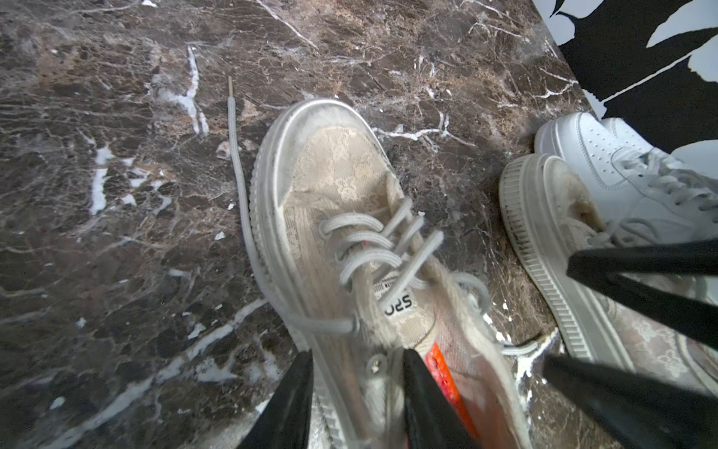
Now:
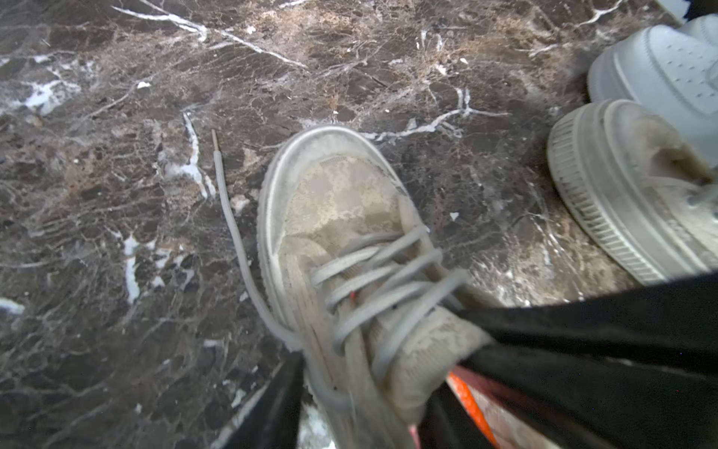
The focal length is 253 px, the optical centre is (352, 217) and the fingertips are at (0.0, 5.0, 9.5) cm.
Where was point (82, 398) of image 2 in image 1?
[13, 300]
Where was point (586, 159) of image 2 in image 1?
[527, 193]
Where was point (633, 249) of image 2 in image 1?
[547, 272]
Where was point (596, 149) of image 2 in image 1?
[535, 187]
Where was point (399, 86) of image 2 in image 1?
[394, 93]
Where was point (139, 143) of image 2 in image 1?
[134, 58]
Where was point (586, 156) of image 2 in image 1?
[527, 192]
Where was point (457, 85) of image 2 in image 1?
[440, 110]
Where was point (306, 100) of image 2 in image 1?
[311, 76]
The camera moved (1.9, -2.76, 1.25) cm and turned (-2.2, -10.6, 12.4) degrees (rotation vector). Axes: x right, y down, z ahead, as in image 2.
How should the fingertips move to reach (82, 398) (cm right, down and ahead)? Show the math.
Same point in image 1: (13, 300)
Lens distortion: small, but non-square pixels can throw off triangulation
Depth by eye: about 13.2 cm
Right of the camera: about -14.2 cm
Down from the camera: about 8.9 cm
From the fingertips = (right, down, depth) - fingertips = (-14.2, 8.9, 13.2) - (0.0, 5.0, 9.5) = (-14.2, 3.9, 3.7) cm
Between the fingers? no
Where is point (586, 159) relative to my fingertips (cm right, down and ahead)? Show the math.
Same point in image 1: (527, 193)
Lens distortion: small
Corrected for the turn = (527, 193) rotated by (2.2, 10.6, -12.4) degrees = (596, 129)
Shift in y = 129 - 159 = -30 px
Pixels from centre = 129 - 217 = -88 px
Depth = (focal length * move down - pixels from centre * move ahead) / shift = (253 * (-2.76) - (-88) * 1.25) / (-30) = (-698.28 - (-110)) / (-30) = -588.28 / (-30) = 19.6 cm
Right of the camera: about 18.3 cm
Down from the camera: about -4.3 cm
From the fingertips = (right, down, depth) - fingertips = (18.3, -4.3, 19.6) - (0.0, 5.0, 9.5) = (18.3, -9.3, 10.1) cm
Between the fingers? no
